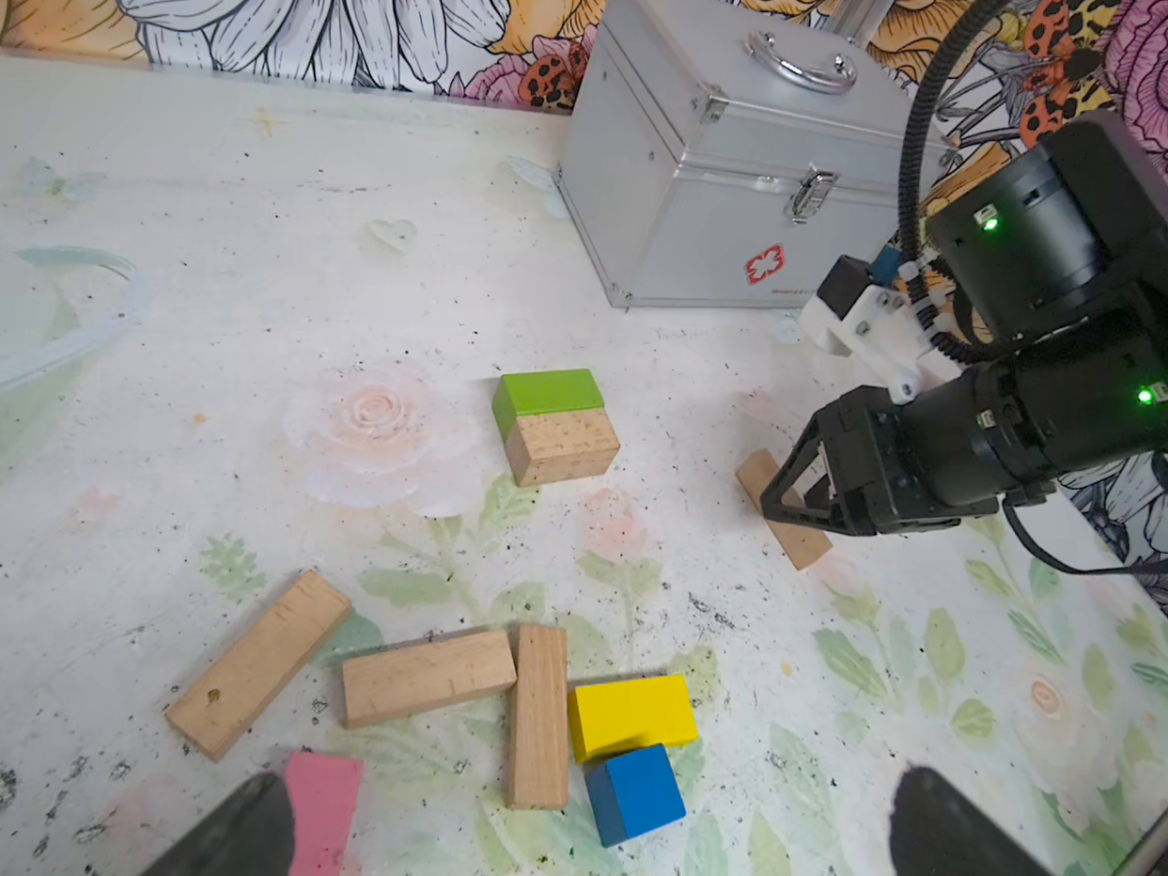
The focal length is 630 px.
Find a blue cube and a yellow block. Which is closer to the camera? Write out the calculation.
Blue cube: pixel (634, 793), depth: about 27.2 cm
Yellow block: pixel (622, 715), depth: about 30.4 cm
Comparison: 27.2 < 30.4
Closer: blue cube
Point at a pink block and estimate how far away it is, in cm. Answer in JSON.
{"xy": [321, 778], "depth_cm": 24.9}
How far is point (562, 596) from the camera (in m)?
0.346
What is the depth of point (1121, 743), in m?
0.429
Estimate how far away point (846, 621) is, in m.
0.405
